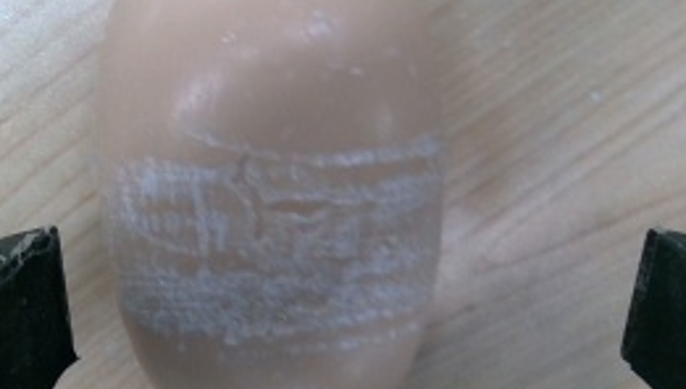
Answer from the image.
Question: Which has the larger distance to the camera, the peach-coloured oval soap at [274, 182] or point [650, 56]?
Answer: point [650, 56]

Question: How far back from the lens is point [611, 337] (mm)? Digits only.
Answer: 134

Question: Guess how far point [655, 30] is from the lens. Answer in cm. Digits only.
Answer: 11.4

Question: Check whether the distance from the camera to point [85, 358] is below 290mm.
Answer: yes

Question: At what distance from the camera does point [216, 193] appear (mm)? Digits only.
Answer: 76

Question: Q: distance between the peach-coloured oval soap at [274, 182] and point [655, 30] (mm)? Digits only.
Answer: 81

